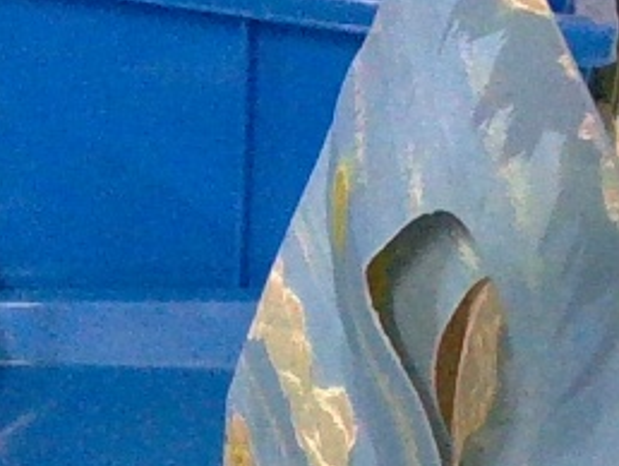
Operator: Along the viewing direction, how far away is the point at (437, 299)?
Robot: The point at (437, 299) sits about 97 mm away.
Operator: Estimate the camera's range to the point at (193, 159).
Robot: It's 417 mm away.
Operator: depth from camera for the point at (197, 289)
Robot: Its depth is about 445 mm.
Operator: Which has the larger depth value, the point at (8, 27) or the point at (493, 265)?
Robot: The point at (8, 27) is the more distant one.
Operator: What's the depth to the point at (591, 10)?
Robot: Looks like 384 mm.
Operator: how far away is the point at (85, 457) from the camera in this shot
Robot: Close to 391 mm.
